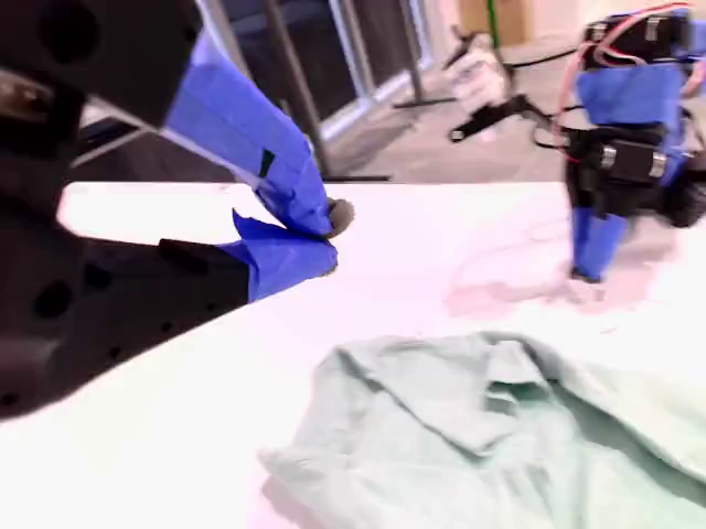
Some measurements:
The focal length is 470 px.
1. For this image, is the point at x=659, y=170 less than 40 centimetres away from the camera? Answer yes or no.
Yes.
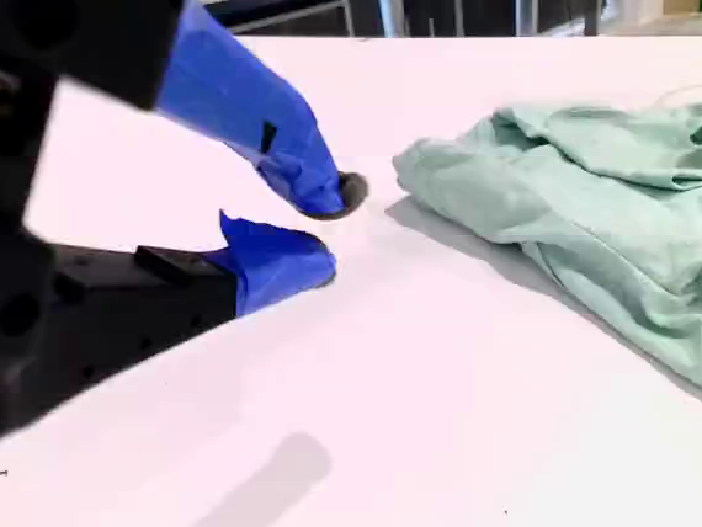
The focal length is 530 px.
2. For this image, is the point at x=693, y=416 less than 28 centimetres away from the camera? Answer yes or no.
Yes.
